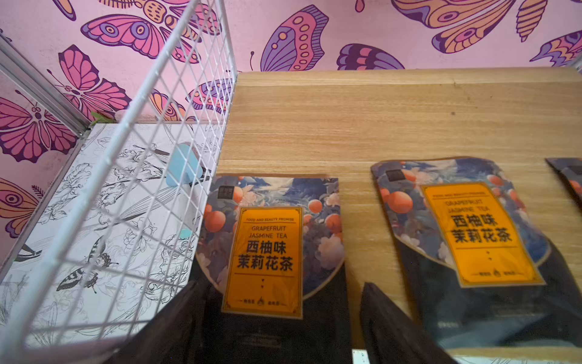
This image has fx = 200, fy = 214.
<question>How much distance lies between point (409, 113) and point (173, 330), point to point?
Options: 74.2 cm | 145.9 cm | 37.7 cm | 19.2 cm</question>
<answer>19.2 cm</answer>
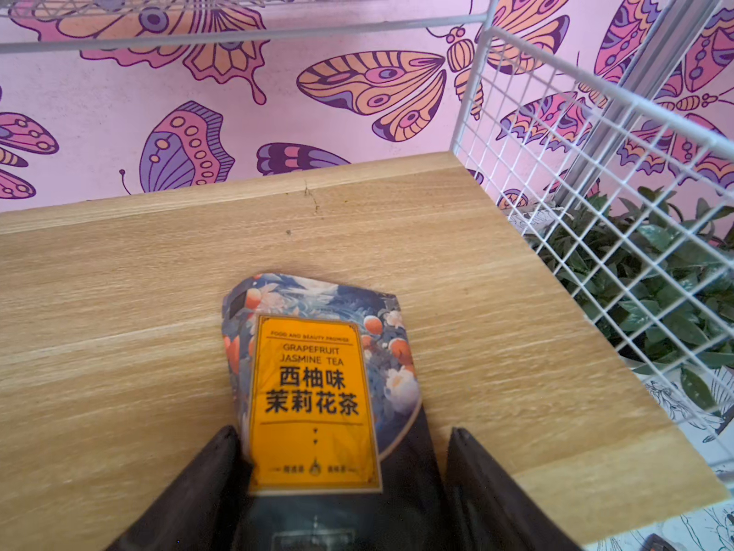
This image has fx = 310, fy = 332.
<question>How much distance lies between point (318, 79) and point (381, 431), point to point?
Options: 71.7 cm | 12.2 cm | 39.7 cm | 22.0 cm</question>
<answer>39.7 cm</answer>
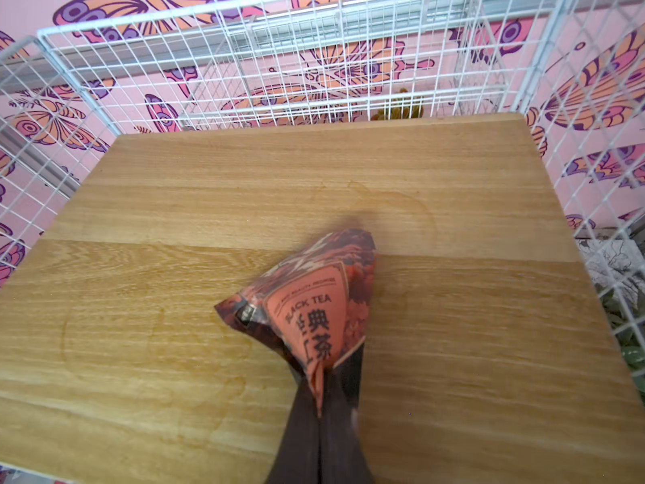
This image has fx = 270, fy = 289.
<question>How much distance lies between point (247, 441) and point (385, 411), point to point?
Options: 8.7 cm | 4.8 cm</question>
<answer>4.8 cm</answer>
